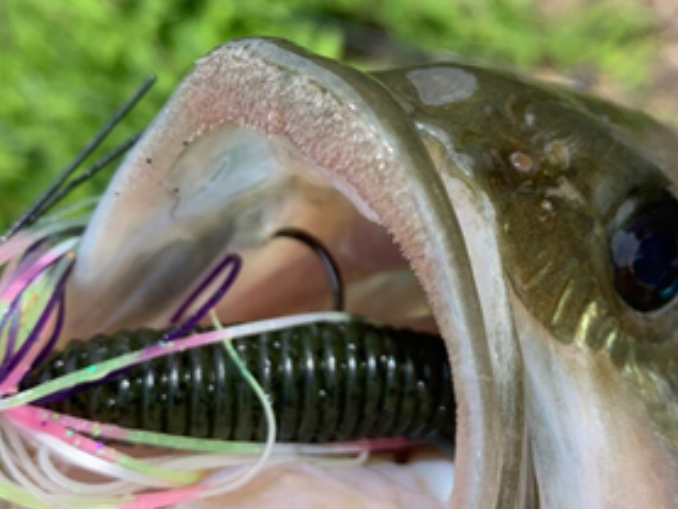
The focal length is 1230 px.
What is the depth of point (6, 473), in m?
0.150
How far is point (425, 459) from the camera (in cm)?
16.8
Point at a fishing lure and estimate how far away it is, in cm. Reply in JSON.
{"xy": [289, 378], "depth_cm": 15.1}
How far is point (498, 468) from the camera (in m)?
0.121
